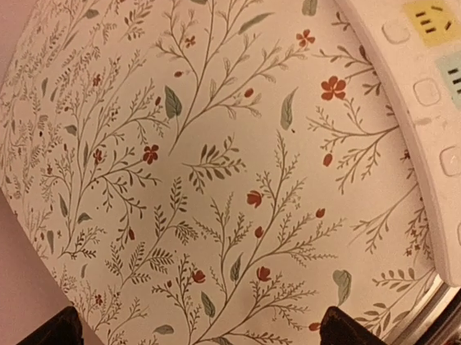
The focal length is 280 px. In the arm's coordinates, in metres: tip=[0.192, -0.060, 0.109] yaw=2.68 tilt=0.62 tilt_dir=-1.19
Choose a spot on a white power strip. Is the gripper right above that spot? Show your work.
White power strip: at (411, 34)
Spot straight below the gripper: (275, 251)
Offset right in the picture: about 0.097 m
Offset up in the picture: about 0.142 m
Picture right, in the arm's axes = (cos(yaw), sin(yaw)) = (cos(2.68), sin(2.68)) = (-0.895, 0.445)
Picture up, in the arm's axes = (-sin(yaw), cos(yaw)) = (-0.445, -0.895)
Move = offset right * picture right + offset up * picture up = 0.097 * (-0.895, 0.445) + 0.142 * (-0.445, -0.895) = (-0.150, -0.084) m
Target = tip + move = (0.192, -0.060) + (-0.150, -0.084) = (0.042, -0.144) m
Length of the move = sqrt((-0.150)^2 + (-0.084)^2) = 0.172 m
Lined up (within 0.02 m)? 0.172 >= 0.02, so no
